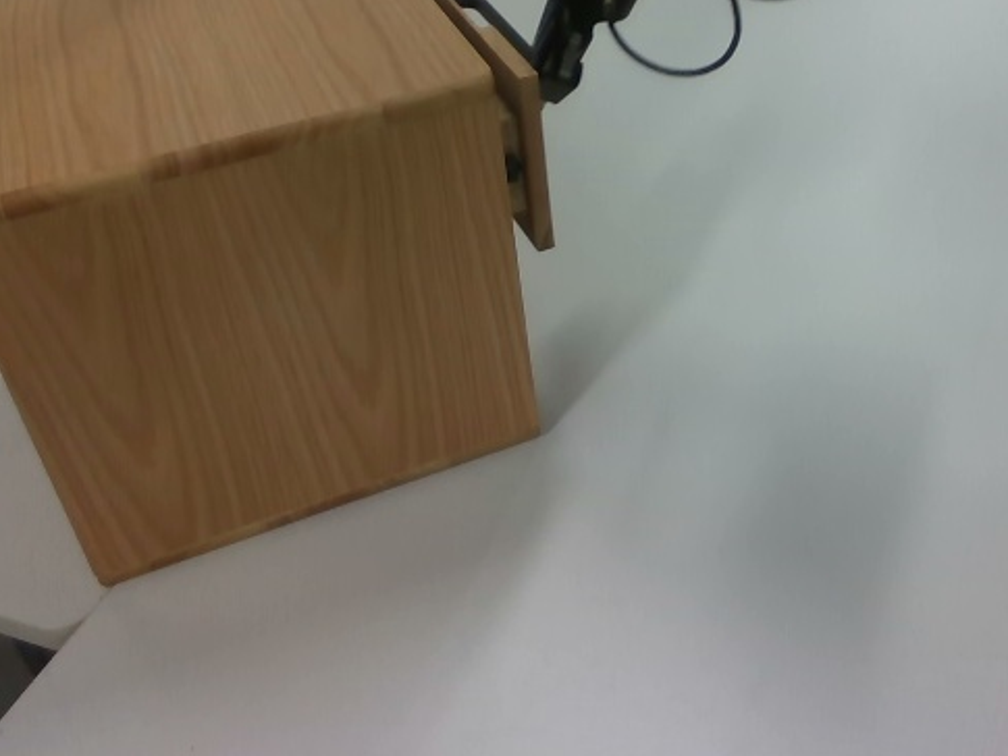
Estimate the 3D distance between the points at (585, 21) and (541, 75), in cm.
5.5
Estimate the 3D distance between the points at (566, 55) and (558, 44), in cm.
1.7
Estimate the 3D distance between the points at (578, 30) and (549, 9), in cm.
5.0
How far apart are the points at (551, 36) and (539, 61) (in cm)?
2.6
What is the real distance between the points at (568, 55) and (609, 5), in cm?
4.9
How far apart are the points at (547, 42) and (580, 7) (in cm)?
5.3
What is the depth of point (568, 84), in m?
0.971
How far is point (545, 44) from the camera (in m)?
0.994
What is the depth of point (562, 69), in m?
0.959
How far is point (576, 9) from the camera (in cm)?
95.3
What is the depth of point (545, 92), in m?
1.005
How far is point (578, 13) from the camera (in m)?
0.954
